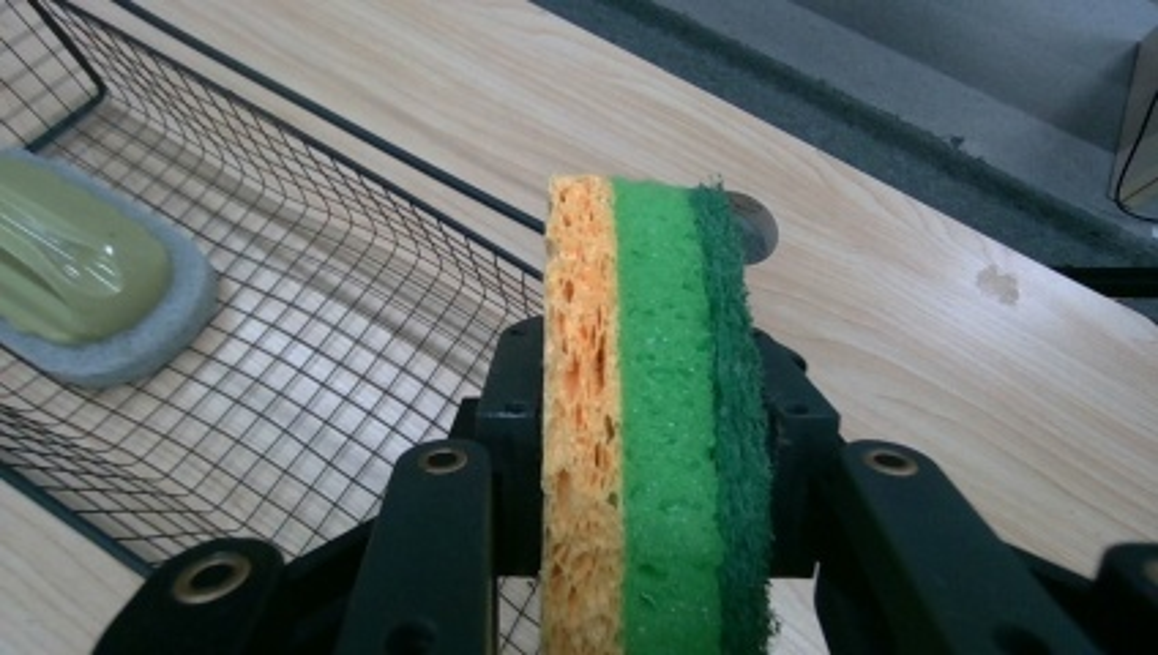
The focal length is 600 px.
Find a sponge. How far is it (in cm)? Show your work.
Location: (656, 478)
Edge pixels: (544, 414), (763, 414)
Size in pixels = 763 − 544 = 219 px
Real size ≈ 2.6 cm
Distance = focal length × real size ÷ size in pixels = 600 × 2.6 ÷ 219 = 7.1 cm
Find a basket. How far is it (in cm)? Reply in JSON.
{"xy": [244, 446], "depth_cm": 25.3}
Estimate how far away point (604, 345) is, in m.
0.073
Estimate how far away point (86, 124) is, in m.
0.311
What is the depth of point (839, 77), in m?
1.275
